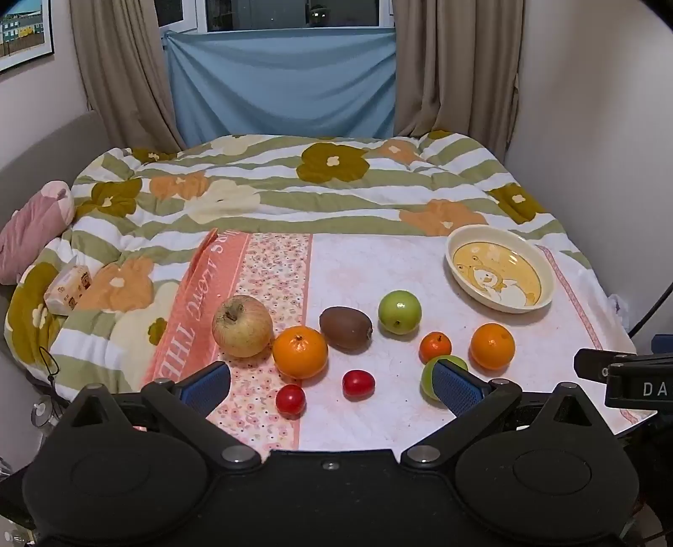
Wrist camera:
1. What's the depth to the tissue pack located at [67, 286], in millimetres?
593
2. What's the depth to the surface at [533, 183], in millimetres?
1213
3. What's the depth to the surface at [490, 254], in millimetres?
498
4. What's the depth to the surface at [401, 46], in millimetres?
1043
5. What's the depth to the surface at [200, 215], in millimetres?
912
6. What's the depth to the surface at [132, 301], in millimetres?
676
